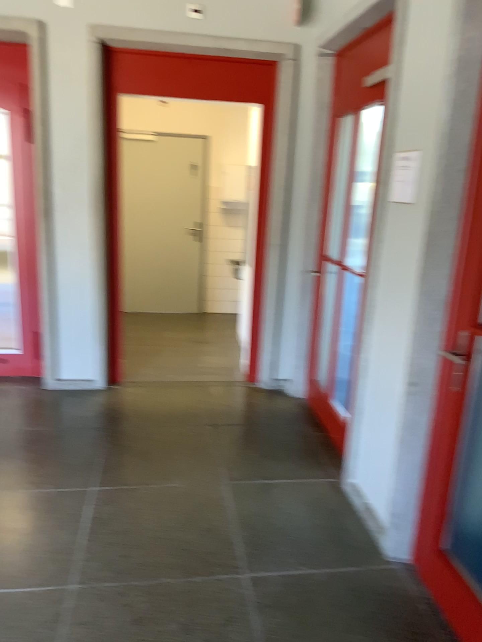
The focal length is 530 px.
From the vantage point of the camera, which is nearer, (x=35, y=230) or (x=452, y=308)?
(x=452, y=308)

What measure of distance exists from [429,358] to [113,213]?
8.42ft

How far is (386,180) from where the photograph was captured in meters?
2.45

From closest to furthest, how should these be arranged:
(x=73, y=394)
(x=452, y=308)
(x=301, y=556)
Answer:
1. (x=452, y=308)
2. (x=301, y=556)
3. (x=73, y=394)

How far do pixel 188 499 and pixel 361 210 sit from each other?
182 cm

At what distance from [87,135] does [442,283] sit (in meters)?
2.63

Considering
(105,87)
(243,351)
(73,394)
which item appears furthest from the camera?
(243,351)

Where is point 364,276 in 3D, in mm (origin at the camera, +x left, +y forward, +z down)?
(-666, 2863, -205)

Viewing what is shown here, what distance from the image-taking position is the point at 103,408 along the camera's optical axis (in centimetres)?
363

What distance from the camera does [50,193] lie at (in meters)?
3.66

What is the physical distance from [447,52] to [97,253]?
264cm

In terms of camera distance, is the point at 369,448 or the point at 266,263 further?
the point at 266,263

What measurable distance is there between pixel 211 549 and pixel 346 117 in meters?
2.48

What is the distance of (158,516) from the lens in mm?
2500

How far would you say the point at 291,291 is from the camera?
13.0 ft

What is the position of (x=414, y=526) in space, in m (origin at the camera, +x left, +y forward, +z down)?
(-0.72, 2.21, 0.88)

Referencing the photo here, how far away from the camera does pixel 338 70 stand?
334cm

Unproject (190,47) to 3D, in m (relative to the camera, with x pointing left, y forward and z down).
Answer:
(0.33, 3.53, -1.77)

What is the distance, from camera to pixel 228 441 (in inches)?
129

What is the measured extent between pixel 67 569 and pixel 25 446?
3.68 ft

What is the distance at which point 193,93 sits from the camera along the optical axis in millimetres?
3656

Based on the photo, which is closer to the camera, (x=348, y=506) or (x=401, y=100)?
(x=401, y=100)

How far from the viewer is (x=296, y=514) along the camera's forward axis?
8.42 ft
